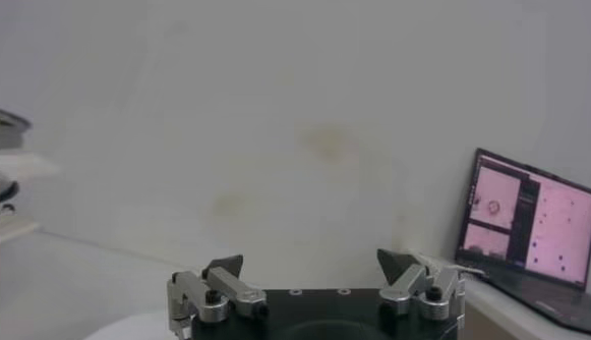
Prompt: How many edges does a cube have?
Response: 12 edges

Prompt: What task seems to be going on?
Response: No clear task is visible; the gripper is open and holding nothing.

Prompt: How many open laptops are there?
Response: Just one

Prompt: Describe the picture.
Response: A black and silver two-jawed gripper faces a plain, pale wall with faint brownish stains, with an open laptop showing pinkish images on the right.

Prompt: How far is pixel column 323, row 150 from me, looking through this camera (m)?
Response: Estimated at 0.694 m.

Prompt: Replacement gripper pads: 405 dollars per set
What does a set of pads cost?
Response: 405 dollars

